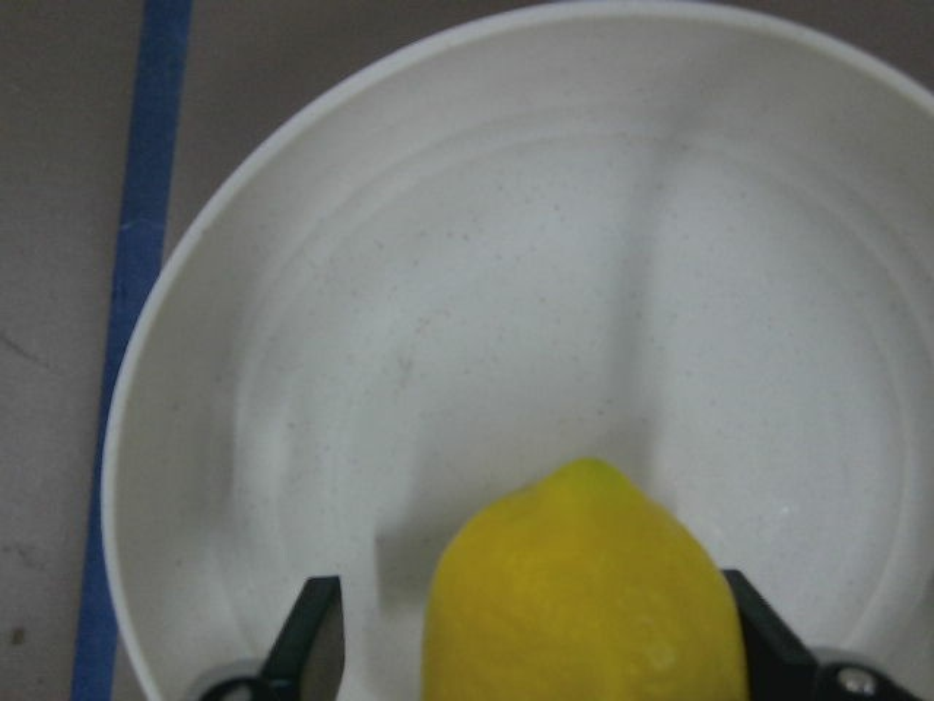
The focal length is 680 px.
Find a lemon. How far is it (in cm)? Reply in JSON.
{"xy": [584, 586], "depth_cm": 11.1}
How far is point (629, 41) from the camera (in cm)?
12.2
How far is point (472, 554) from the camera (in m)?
0.127
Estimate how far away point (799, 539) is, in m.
0.157
